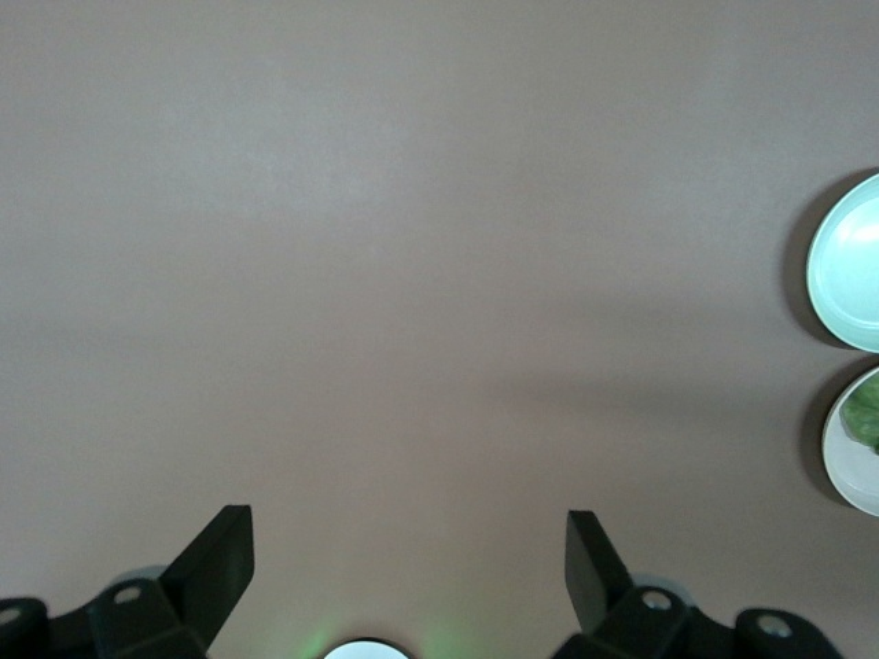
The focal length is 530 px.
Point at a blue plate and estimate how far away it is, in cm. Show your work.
Pixel: (843, 254)
Opposite edges: (842, 198), (842, 339)
Apparent size = 339 - 198 = 141 px
Physical size ≈ 15.1 cm
Distance = focal length * physical size / apparent size = 530 * 15.1 / 141 = 56.8 cm
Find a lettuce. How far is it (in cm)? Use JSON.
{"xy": [856, 408], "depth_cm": 59.6}
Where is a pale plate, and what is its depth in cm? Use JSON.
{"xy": [849, 460], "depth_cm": 61.6}
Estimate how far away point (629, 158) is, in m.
0.565
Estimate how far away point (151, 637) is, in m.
0.088
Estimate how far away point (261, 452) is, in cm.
65.3
